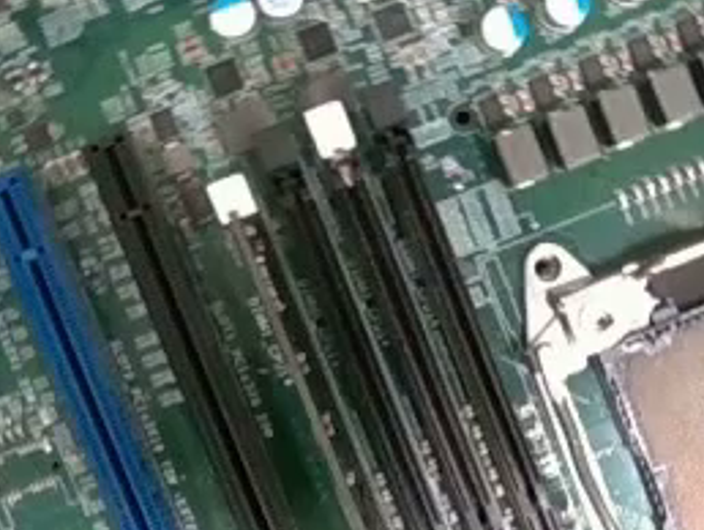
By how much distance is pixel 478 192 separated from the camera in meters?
0.21

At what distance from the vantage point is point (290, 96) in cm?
20.4

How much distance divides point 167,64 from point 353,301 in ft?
0.19

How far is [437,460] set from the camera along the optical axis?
0.20 m

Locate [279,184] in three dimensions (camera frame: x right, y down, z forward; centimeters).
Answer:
(-1.3, -1.4, 19.1)

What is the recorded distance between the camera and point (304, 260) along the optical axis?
0.20m

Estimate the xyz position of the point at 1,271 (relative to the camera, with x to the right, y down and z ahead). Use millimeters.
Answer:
(-67, 1, 205)

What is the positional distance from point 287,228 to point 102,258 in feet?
0.12

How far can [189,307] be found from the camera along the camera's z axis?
19.6cm

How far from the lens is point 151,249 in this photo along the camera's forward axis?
19.8cm

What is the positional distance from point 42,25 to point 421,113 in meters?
0.07

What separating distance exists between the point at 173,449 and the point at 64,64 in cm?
7.6

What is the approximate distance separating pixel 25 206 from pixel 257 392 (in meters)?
0.06

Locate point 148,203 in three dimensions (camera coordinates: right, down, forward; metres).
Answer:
(-0.037, -0.011, 0.195)

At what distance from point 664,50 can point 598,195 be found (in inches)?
1.20

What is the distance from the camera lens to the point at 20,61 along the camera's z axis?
202mm

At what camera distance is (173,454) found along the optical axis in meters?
0.21

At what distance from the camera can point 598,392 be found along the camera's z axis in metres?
0.21
